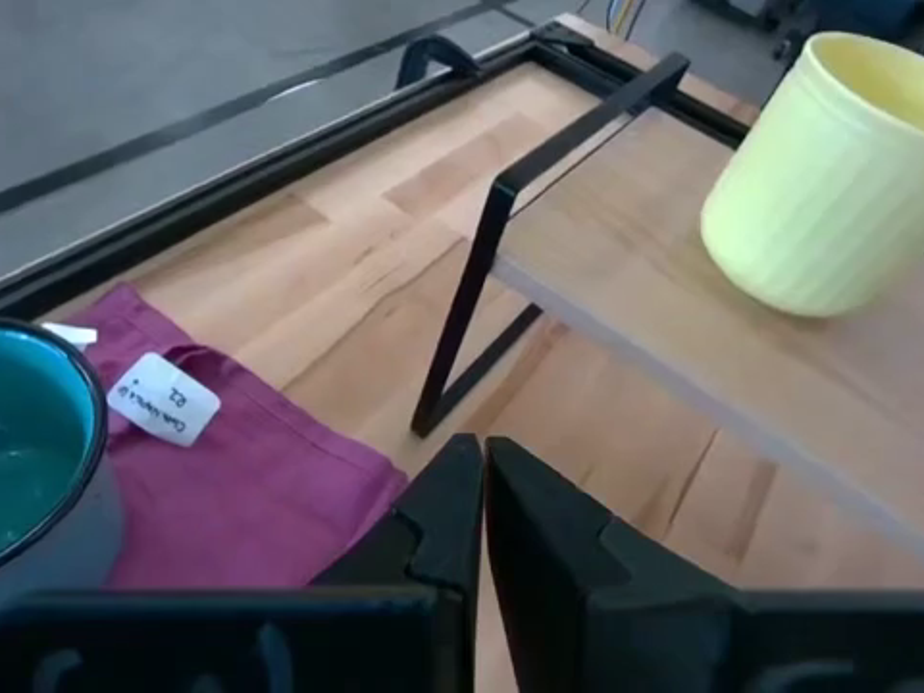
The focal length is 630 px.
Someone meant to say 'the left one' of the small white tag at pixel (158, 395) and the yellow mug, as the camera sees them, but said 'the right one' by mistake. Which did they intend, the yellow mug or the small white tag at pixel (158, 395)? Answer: the small white tag
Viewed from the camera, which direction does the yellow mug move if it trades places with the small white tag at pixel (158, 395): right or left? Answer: left
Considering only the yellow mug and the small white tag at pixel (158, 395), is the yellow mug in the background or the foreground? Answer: the foreground
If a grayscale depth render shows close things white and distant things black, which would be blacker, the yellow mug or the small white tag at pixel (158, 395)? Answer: the small white tag
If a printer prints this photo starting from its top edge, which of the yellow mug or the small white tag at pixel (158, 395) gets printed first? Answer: the yellow mug
